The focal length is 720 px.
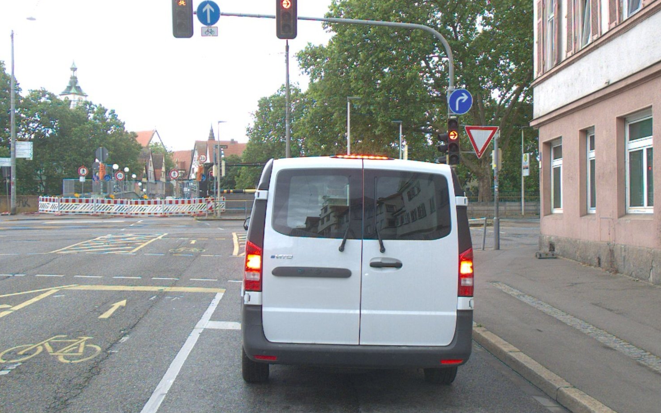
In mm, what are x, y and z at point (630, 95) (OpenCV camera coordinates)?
(5611, -1971, 13534)

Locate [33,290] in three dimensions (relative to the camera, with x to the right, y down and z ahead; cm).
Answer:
(-470, 126, 1133)

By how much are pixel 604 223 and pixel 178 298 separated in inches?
355

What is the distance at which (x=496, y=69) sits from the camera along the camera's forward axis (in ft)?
144

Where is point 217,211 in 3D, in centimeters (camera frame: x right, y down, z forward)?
(-742, 33, 4710)

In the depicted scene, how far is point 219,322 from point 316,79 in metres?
36.7

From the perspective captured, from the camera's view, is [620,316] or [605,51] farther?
[605,51]

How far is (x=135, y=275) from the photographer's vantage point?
13.5 metres

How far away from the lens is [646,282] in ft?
41.0

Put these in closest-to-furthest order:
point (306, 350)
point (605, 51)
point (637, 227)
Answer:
point (306, 350) → point (637, 227) → point (605, 51)

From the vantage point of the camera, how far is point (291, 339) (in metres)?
5.43

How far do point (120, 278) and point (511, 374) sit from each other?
28.0 feet

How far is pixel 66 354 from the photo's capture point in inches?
281

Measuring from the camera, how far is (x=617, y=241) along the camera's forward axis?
14215 mm

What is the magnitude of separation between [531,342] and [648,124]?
23.9ft

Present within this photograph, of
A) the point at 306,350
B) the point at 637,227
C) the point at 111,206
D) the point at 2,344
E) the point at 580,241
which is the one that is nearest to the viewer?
the point at 306,350

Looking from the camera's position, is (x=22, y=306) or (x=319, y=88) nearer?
(x=22, y=306)

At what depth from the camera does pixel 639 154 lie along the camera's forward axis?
14.1m

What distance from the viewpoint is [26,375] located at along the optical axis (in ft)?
20.8

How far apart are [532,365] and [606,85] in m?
9.59

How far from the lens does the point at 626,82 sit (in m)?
13.4

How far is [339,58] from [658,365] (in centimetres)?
3953

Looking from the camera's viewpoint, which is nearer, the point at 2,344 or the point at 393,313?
the point at 393,313
